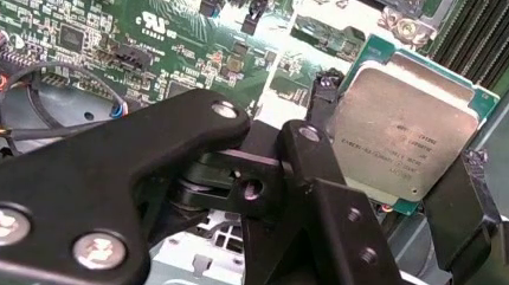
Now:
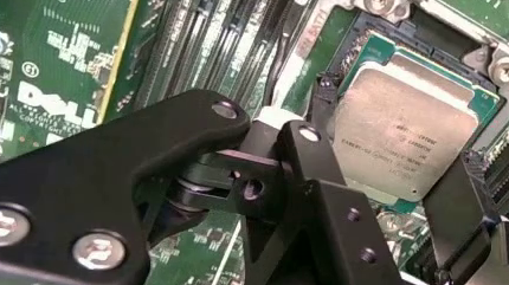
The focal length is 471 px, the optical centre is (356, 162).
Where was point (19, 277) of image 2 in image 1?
on the gripper
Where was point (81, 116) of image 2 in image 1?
out of view
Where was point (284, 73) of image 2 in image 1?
out of view
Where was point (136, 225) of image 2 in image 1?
on the gripper
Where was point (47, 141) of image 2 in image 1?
out of view
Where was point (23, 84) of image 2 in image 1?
out of view
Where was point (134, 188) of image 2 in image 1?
on the gripper
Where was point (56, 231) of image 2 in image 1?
on the gripper
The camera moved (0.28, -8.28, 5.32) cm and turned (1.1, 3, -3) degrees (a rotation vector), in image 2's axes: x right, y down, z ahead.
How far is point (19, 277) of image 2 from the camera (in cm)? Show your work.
Match in image 1: it moves with the camera, so can't triangulate
Depth ≈ 5.5 cm
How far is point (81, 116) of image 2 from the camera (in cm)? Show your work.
Match in image 1: out of view, so can't triangulate
Depth ≈ 16.1 cm
